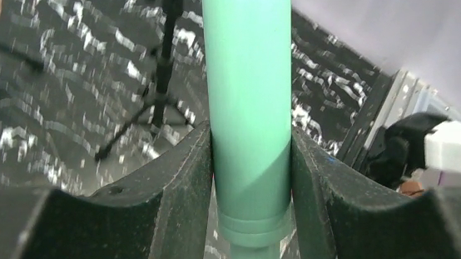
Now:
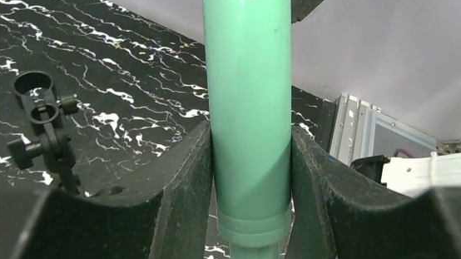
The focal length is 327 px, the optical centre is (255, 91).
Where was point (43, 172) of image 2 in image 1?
[128, 63]
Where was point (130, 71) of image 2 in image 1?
hidden
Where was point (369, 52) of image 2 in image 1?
[438, 28]
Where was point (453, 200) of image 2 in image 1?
on the gripper
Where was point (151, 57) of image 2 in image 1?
out of view
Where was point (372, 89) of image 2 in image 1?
[432, 69]
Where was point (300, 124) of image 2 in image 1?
[355, 84]
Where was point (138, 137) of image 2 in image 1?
hidden
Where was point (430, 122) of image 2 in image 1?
out of view
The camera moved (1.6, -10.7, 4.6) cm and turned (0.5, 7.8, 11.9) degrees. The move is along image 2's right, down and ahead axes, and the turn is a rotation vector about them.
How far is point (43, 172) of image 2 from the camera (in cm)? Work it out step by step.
In image 1: (128, 63)
Lens distortion: small
With the camera's turn undone = (128, 63) rotated by (-0.5, -7.8, -11.9) degrees = (71, 97)
Parallax in y = 97 − 172 = -75 px
Pixels from centre = 97 − 91 = 6 px
Depth = (focal length × move down − pixels from centre × move ahead) ÷ parallax = (327 × (-10.7) − 6 × 4.6) ÷ (-75) = (-3498.9 − 27.6) ÷ (-75) = -3526.5 ÷ (-75) = 47.0 cm
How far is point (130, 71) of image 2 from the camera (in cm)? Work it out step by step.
In image 1: hidden, so can't triangulate
Depth by eye ≈ 61.5 cm
